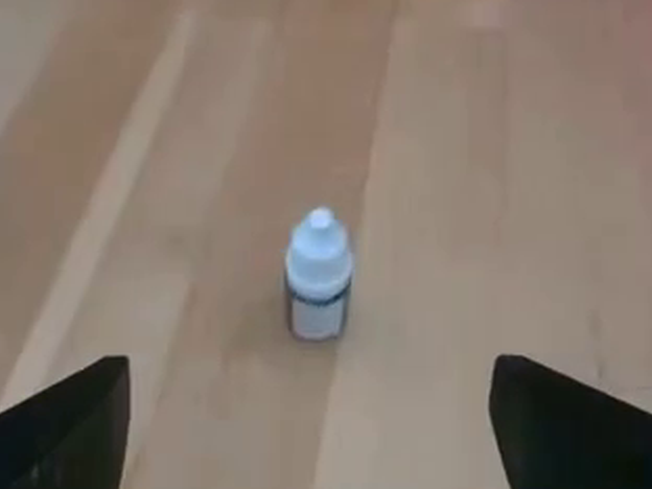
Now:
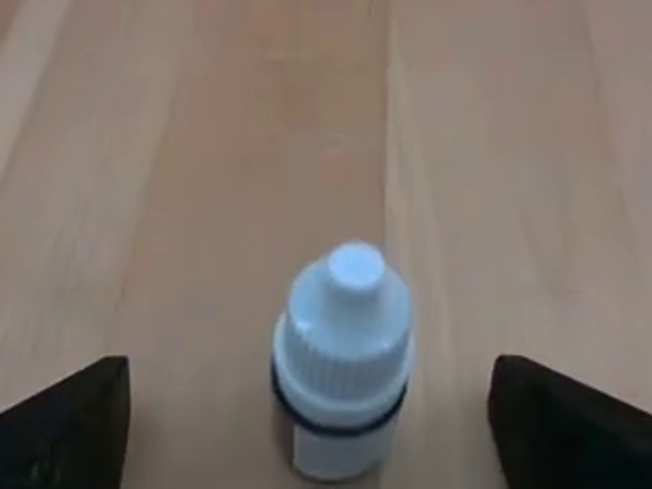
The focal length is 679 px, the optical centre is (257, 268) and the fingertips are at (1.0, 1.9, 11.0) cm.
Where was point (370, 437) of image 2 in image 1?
[332, 309]
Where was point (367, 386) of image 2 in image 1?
[330, 274]
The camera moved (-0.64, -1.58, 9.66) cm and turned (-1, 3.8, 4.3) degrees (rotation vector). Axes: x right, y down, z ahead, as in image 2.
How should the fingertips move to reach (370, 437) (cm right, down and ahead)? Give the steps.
Match in image 1: (332, 309)
Lens distortion: small
Without the rotation = (332, 309) rotated by (1, -3.8, -4.3) degrees = (289, 293)
Disparity in y = 293 − 437 = -144 px
Pixels from centre = 293 − 268 = 25 px
Depth = (focal length × move down − pixels from centre × move ahead) ÷ disparity = (679 × (-1.58) − 25 × 9.66) ÷ (-144) = (-1072.82 − 241.5) ÷ (-144) = -1314.32 ÷ (-144) = 9.1 cm
Right of the camera = (x − centre x) × depth ÷ focal length = (370 − 257) × 9.1 ÷ 679 = 1.5 cm
Down from the camera = (y − centre y) × depth ÷ focal length = (437 − 268) × 9.1 ÷ 679 = 2.3 cm
From the fingertips = (right, down, depth) − fingertips = (1.5, 2.3, 9.1) − (1.0, 1.9, 11.0) = (0.5, 0.4, -1.9) cm
Is that point where the fingertips would close? yes
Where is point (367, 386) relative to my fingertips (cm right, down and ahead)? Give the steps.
Match in image 1: (330, 274)
Lens distortion: small
Without the rotation = (330, 274) rotated by (1, -3.8, -4.3) degrees = (285, 258)
Disparity in y = 258 − 386 = -128 px
Pixels from centre = 258 − 268 = -10 px
Depth = (focal length × move down − pixels from centre × move ahead) ÷ disparity = (679 × (-1.58) − (-10) × 9.66) ÷ (-128) = (-1072.82 − (-96.6)) ÷ (-128) = -976.22 ÷ (-128) = 7.6 cm
Right of the camera = (x − centre x) × depth ÷ focal length = (367 − 257) × 7.6 ÷ 679 = 1.2 cm
Down from the camera = (y − centre y) × depth ÷ focal length = (386 − 268) × 7.6 ÷ 679 = 1.3 cm
From the fingertips = (right, down, depth) − fingertips = (1.2, 1.3, 7.6) − (1.0, 1.9, 11.0) = (0.2, -0.6, -3.4) cm
Is that point where the fingertips would close? maybe
